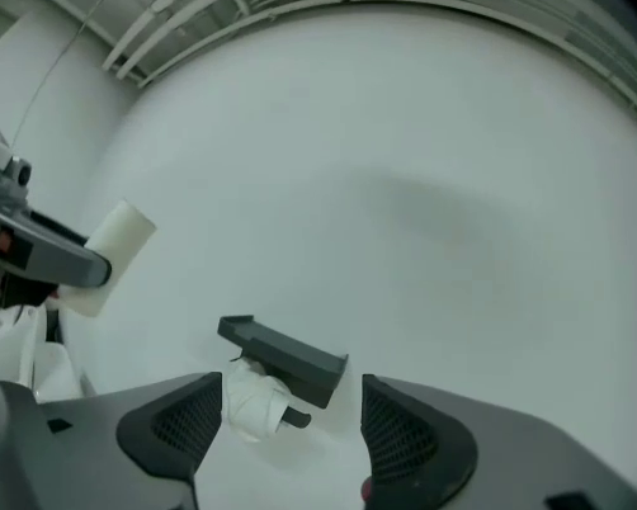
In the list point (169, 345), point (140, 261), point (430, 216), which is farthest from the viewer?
point (140, 261)

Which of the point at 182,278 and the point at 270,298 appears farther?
the point at 182,278

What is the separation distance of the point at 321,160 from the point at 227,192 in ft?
0.679

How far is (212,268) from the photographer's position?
34.7 centimetres

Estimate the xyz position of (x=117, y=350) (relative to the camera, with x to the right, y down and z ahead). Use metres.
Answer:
(-0.655, 0.299, 0.376)

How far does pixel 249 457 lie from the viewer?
0.234 metres

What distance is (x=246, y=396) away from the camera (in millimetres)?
186

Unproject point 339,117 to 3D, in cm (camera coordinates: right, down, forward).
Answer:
(5.0, -28.5, 36.5)

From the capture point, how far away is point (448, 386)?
0.213 metres

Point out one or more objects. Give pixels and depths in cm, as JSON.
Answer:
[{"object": "holder", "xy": [283, 352], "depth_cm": 20.0}]

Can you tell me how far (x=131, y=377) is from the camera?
339 millimetres

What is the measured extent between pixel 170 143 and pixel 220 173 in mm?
390

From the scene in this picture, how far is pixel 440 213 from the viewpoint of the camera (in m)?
0.275

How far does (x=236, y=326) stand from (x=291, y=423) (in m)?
0.146

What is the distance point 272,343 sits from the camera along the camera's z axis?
0.728 ft

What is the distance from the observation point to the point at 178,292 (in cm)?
35.7

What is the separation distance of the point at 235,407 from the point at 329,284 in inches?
8.37

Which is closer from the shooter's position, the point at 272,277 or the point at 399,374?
the point at 399,374
